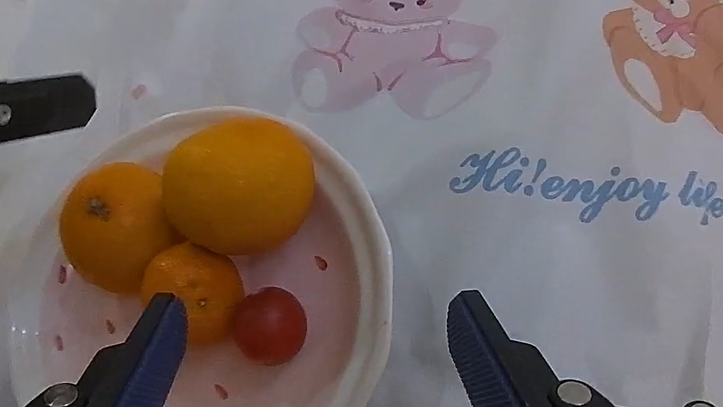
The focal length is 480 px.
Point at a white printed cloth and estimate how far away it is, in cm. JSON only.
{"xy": [614, 23], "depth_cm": 20.4}
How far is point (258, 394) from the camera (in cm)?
19.0
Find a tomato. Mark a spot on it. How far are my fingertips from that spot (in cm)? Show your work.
Where the fingertips would meet: pixel (321, 309), depth ≈ 12.9 cm
Tomato: pixel (268, 321), depth ≈ 18.2 cm
Forward = object depth - fingertip depth = 18.2 - 12.9 = 5.3 cm
Right of the fingertips ≈ -2.0 cm
Down from the fingertips ≈ 2.0 cm
Straight-line distance = √(forward² + right² + down²) = √(5.3² + (-2.0)² + 2.0²) = 6.0 cm
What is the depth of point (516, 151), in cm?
19.3
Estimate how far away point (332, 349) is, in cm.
18.5
